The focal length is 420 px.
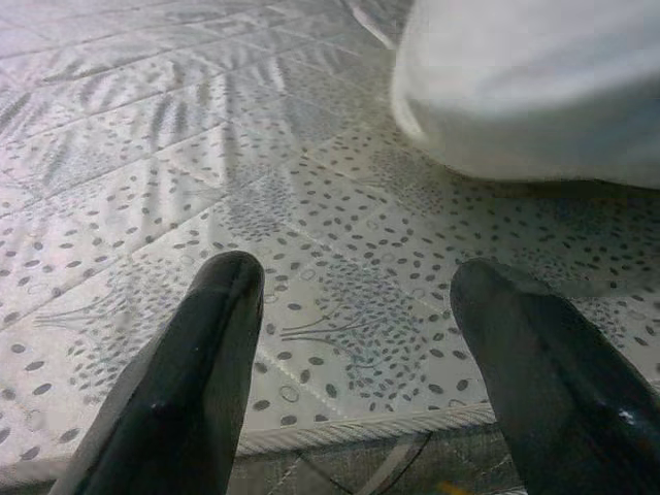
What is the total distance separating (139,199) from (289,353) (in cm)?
19.1

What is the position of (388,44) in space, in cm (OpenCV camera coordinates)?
(8.9, -33.4, 69.4)

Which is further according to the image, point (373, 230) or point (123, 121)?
point (123, 121)

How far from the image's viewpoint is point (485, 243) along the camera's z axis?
35.1 centimetres

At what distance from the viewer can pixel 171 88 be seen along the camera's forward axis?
1.640 ft

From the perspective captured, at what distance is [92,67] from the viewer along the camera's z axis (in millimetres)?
524

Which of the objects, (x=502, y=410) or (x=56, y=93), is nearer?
(x=502, y=410)

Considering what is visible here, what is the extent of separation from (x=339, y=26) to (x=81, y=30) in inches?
15.98

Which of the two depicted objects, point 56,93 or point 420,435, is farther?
point 56,93

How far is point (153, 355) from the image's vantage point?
0.066 meters

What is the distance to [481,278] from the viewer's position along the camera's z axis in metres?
0.097

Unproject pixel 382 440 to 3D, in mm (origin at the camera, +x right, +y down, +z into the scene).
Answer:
(26, 106, 228)

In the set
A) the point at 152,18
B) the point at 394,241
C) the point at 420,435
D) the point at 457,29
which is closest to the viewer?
the point at 420,435

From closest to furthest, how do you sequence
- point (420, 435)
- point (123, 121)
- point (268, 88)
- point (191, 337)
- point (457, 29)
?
point (191, 337) → point (420, 435) → point (457, 29) → point (123, 121) → point (268, 88)

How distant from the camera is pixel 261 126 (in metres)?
0.452

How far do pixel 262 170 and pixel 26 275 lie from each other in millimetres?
199

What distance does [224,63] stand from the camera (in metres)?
0.570

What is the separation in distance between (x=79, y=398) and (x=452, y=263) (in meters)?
0.258

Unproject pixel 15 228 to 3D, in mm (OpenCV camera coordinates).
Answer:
(-236, -14, 310)

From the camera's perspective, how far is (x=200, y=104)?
0.475 meters

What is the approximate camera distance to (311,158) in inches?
16.37

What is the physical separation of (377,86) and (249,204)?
12.34 inches
